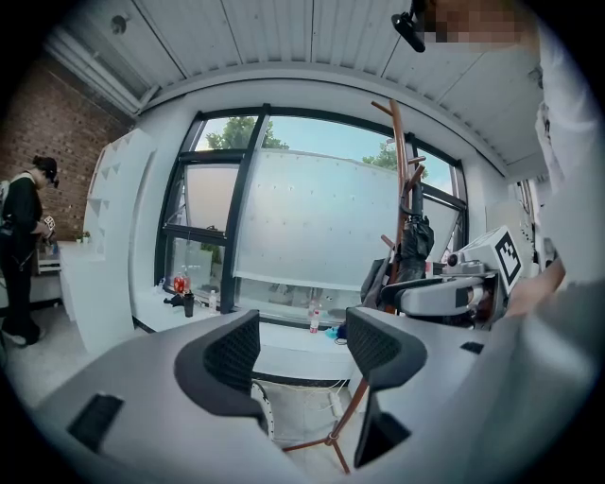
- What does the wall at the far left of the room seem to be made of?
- Brick
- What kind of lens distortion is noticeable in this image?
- Strong fisheye curvature with dark corners
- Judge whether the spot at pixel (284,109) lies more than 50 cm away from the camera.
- yep
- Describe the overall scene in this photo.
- A fisheye view shows a bright room with white walls, a large dark-framed window and a gripper's jaws in the foreground. A person in dark clothing stands at the left near white shelving, and another person is partly visible at the right. A reddish-brown coat stand with dark items hanging on it stands near the window, and bottles sit along the sill.
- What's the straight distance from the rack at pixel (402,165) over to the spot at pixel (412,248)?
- about 25.7 cm
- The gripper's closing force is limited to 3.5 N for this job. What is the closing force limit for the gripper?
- 3.5 N
